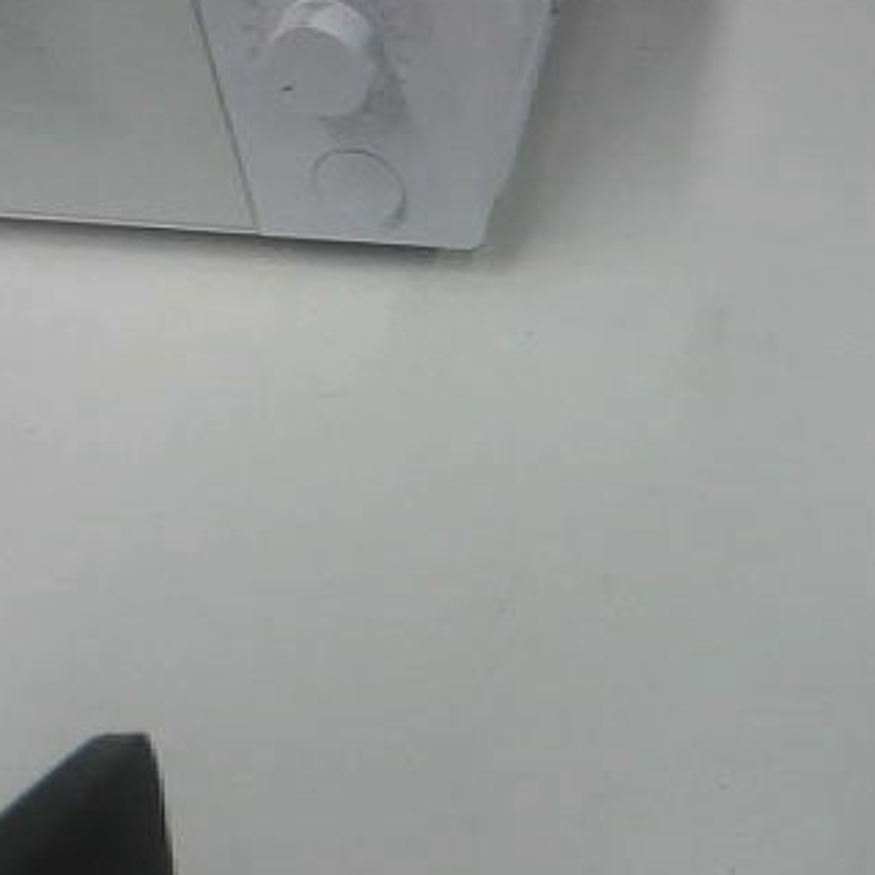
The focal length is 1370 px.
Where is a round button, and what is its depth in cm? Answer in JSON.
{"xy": [325, 56], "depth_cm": 46.4}
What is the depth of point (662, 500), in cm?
47.1
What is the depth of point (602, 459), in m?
0.484
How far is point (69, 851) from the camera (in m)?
0.101
